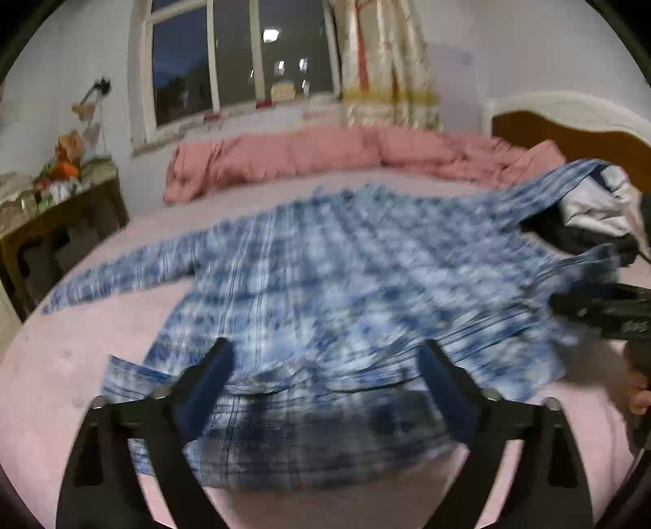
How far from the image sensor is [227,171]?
0.880 meters

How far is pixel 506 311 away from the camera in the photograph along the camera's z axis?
0.708 feet

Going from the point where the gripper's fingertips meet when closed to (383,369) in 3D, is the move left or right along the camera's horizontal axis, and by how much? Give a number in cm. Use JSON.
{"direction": "right", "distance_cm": 4.8}

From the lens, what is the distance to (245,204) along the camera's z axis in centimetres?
69.0

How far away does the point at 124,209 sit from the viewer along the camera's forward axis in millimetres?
1155

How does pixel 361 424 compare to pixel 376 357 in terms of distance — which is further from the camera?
pixel 376 357

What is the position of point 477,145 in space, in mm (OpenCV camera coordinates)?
(646, -526, 801)

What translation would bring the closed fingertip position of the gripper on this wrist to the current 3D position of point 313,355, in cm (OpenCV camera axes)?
(-0.8, 3.7, 7.7)

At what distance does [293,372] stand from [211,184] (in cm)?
92.4

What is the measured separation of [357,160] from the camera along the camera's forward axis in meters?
0.989

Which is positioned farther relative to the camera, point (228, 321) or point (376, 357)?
point (228, 321)

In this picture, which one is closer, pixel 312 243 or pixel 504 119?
pixel 312 243

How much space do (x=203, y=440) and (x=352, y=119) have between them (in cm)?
135.8

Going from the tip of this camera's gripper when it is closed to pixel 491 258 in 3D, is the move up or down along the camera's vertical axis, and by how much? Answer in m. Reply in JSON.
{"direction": "up", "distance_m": 0.056}

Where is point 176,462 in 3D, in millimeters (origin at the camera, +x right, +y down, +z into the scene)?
(-38, 50, 42)

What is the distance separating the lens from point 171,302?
0.968 ft

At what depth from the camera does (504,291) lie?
0.249m

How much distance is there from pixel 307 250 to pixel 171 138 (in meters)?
1.265

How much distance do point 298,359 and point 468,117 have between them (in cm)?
179.2

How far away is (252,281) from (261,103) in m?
1.211

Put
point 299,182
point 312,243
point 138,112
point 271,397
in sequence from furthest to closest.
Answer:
1. point 138,112
2. point 299,182
3. point 312,243
4. point 271,397

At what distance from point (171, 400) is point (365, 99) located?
135.7 cm

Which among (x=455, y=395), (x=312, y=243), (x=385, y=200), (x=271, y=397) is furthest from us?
(x=385, y=200)

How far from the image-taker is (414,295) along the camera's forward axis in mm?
268

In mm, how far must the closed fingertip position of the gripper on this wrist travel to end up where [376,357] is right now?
87

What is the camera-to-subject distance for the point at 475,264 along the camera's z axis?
1.040 ft

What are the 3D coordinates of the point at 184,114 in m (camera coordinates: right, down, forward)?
(-0.842, -0.957, 1.133)
